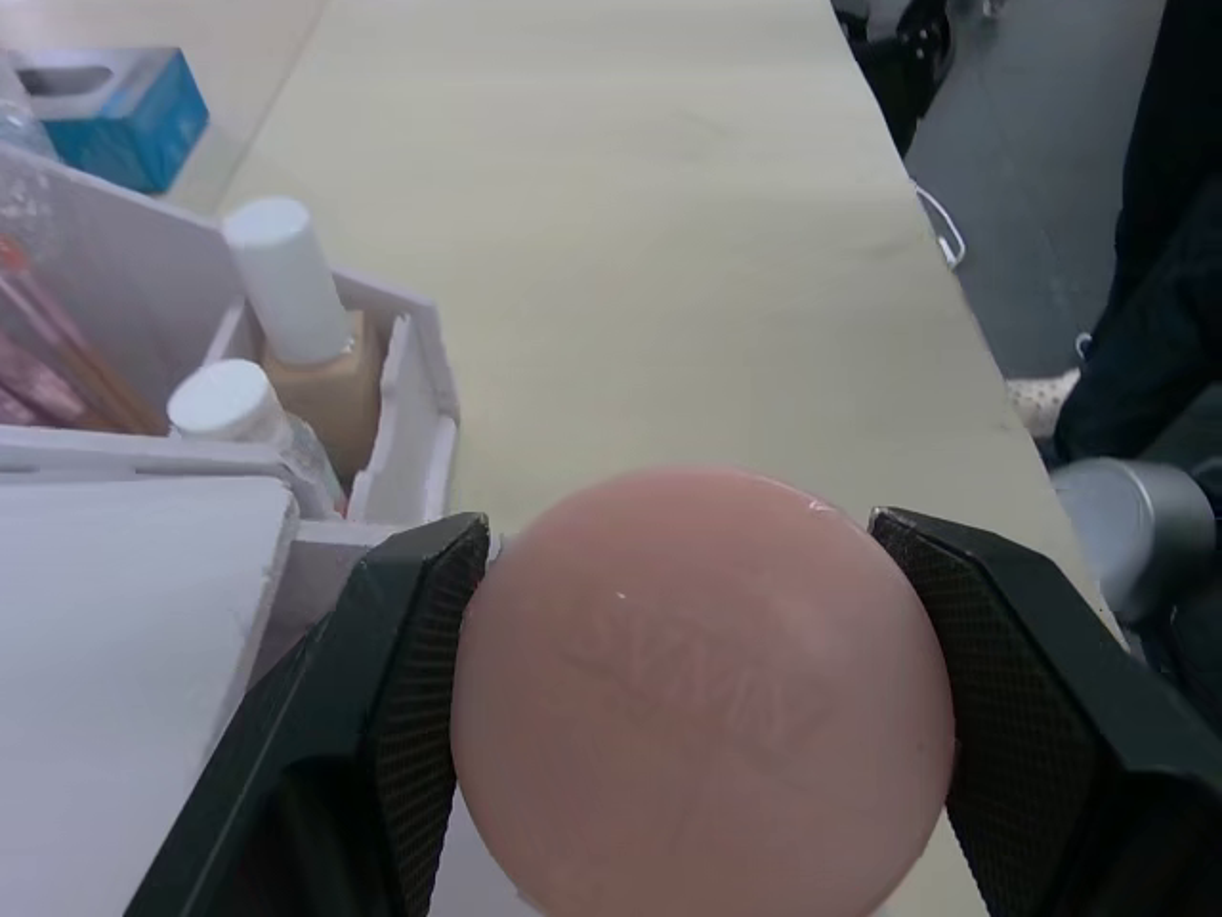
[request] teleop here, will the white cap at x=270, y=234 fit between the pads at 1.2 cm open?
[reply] No.
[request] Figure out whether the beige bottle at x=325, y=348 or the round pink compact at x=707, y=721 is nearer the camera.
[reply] round pink compact
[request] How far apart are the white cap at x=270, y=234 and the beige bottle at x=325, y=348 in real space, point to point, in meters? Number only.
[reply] 0.038
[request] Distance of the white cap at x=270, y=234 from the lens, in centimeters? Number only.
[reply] 20.5
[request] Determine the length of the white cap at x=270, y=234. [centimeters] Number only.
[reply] 4.8
